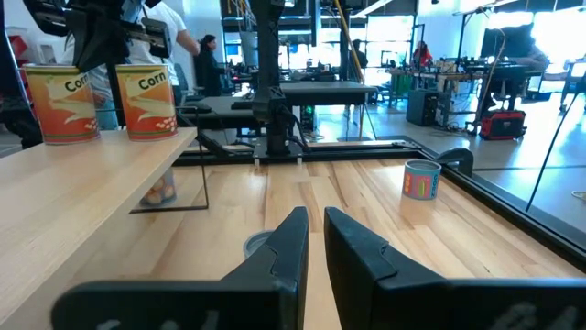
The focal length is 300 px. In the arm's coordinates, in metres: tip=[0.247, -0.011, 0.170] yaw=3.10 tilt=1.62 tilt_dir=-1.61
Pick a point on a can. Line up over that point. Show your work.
Can: at (143, 79)
Spot straight below the gripper: below the picture
Error right in the picture ≈ -0.203 m
Error up in the picture ≈ 0.295 m
Picture right, in the arm's axes = (cos(yaw), sin(yaw)) = (cos(3.10), sin(3.10)) = (-0.999, 0.042)
Picture up, in the arm's axes = (-sin(yaw), cos(yaw)) = (-0.042, -0.999)
Move = error right · picture right + error up · picture up = -0.203 · (-0.999, 0.042) + 0.295 · (-0.042, -0.999) = (0.190, -0.303) m
Target = tip + move = (0.247, -0.011) + (0.190, -0.303) = (0.437, -0.314) m
Distance to move = √(0.190² + (-0.303)²) = 0.358 m
Lined up already (within 0.02 m)? 0.358 ≥ 0.02, so no
